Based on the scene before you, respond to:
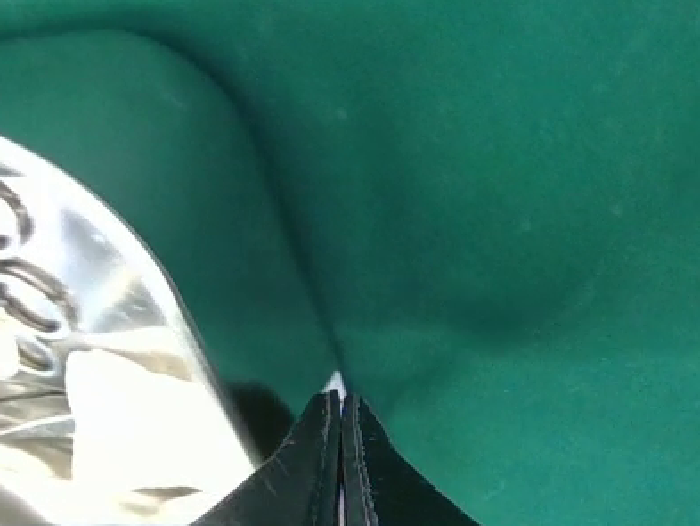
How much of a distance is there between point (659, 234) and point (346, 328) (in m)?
0.077

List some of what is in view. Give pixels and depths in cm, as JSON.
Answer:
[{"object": "drape", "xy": [601, 147], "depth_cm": 11.9}]

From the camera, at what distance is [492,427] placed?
0.181m

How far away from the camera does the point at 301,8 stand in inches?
4.75

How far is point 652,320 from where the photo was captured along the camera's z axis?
139mm

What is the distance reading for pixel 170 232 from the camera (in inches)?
4.50

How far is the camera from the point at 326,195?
0.147 m

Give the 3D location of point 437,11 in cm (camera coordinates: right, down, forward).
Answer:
(1.4, -3.9, 11.3)

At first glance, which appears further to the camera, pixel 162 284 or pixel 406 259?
pixel 406 259

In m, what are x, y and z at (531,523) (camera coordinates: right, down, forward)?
(0.055, 0.079, 0.207)

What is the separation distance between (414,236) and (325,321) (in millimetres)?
39

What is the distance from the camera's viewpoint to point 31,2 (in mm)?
139

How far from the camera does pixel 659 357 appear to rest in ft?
0.476

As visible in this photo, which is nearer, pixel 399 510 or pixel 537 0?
pixel 399 510

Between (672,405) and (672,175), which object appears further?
(672,405)

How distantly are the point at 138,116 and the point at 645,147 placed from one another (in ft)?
0.275

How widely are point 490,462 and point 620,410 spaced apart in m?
0.045

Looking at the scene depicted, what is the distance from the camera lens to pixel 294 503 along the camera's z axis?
8.2cm
